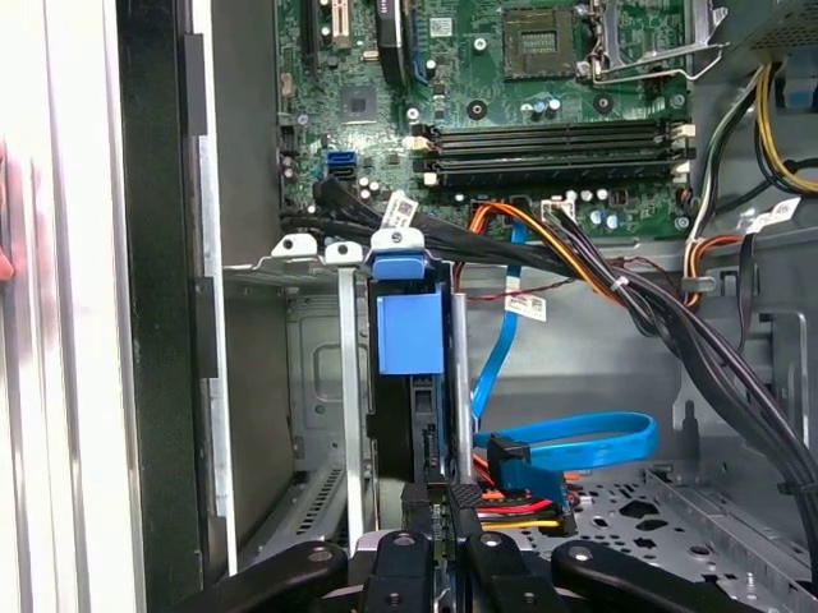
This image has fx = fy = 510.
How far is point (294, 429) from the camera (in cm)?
32.3
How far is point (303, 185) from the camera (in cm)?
30.6
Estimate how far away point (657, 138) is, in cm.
29.0
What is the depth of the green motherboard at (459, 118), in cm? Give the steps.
Physical size ≈ 24.1 cm
Edges: (279, 118), (685, 118)
Apparent size = 685 - 279 = 406 px
Distance = focal length · physical size / apparent size = 510 · 24.1 / 406 = 30.3 cm
